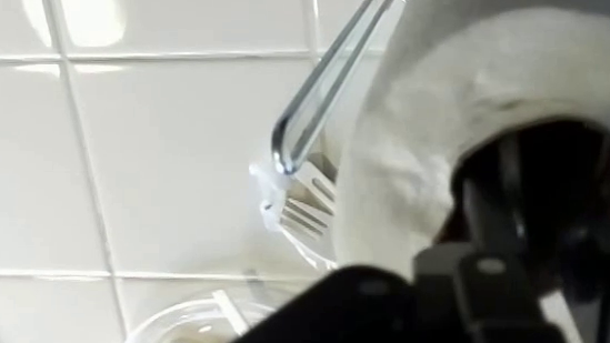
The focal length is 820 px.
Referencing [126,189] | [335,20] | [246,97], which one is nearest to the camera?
[335,20]

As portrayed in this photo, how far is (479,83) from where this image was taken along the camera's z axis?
0.151m

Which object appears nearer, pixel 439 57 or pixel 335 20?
pixel 439 57

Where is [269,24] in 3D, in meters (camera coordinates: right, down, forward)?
(-0.020, -0.083, 0.464)

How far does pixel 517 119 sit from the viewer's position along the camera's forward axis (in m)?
0.152

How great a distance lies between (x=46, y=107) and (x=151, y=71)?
75mm

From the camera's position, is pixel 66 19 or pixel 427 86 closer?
pixel 427 86

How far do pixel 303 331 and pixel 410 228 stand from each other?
6.1cm

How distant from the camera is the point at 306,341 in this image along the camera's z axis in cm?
10.8

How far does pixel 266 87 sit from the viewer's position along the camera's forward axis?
482 millimetres

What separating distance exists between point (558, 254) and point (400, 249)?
3.2 cm

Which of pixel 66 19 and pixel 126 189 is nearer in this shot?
pixel 66 19

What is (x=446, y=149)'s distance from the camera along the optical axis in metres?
0.157

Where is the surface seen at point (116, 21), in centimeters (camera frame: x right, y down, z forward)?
(-10.9, -8.7, 48.3)

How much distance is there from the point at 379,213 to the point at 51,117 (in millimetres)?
394

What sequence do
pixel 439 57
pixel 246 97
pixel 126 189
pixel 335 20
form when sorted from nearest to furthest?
pixel 439 57
pixel 335 20
pixel 246 97
pixel 126 189

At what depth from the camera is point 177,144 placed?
0.510 metres

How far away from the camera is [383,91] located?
0.521 ft

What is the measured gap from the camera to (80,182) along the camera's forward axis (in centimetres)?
53.6

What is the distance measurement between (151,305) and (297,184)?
0.147m

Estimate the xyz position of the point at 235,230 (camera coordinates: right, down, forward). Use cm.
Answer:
(-4.4, 3.7, 52.8)

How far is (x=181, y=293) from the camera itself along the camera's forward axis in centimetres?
55.8

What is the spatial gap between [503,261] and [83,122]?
1.397 ft
